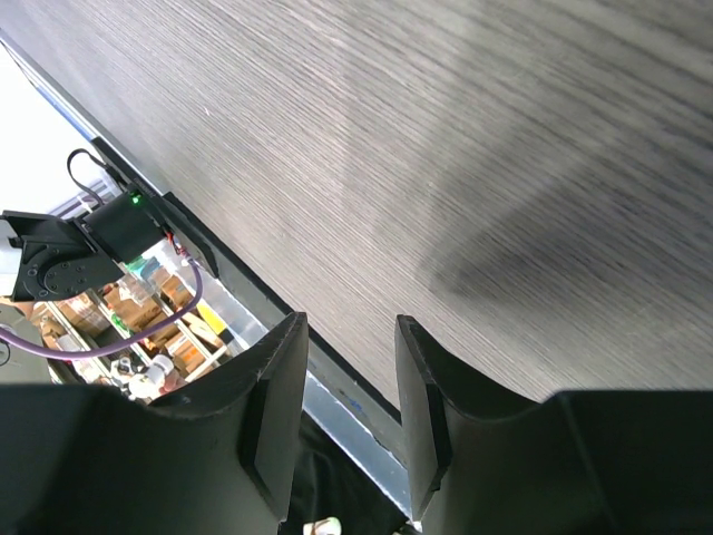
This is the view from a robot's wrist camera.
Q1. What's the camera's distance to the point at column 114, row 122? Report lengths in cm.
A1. approx. 36.2 cm

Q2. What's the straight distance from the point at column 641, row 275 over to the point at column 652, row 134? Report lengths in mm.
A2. approx. 31 mm

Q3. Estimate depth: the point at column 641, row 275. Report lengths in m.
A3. approx. 0.085 m

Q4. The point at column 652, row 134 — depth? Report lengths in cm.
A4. approx. 6.7 cm

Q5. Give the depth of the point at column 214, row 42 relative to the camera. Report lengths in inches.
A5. approx. 5.8 in

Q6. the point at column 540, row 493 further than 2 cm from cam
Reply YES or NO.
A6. YES

